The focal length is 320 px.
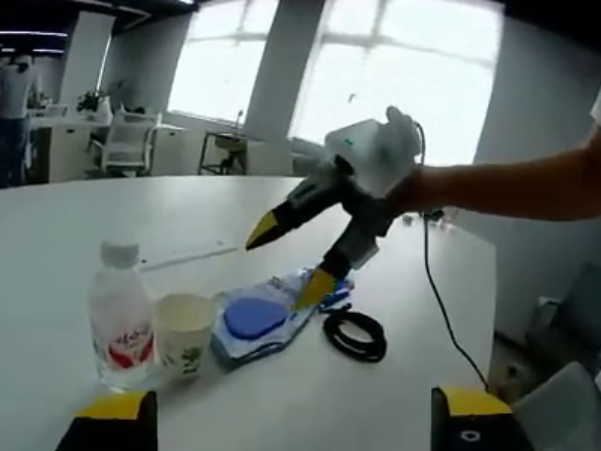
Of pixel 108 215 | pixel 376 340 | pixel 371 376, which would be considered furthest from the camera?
pixel 108 215

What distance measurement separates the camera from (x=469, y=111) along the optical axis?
2.15 meters

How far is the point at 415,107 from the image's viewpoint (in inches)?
95.18

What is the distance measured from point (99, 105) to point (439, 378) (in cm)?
357.5

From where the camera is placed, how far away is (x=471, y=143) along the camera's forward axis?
2173 mm

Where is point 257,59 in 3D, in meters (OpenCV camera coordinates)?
(-0.485, -1.950, 3.305)

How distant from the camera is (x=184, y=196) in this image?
95.4cm

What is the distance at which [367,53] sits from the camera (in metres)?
2.60

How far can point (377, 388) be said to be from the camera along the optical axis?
1.208ft

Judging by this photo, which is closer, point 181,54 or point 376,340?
point 376,340

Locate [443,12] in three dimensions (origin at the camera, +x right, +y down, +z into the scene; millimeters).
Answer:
(1263, -1916, 2120)

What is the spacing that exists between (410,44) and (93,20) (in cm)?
538.5

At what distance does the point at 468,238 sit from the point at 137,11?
6.02m

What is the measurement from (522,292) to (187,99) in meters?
4.53

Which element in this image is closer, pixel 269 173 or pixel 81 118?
pixel 269 173

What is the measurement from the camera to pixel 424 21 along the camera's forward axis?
88.34 inches

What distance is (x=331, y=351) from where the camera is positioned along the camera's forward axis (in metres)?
0.43
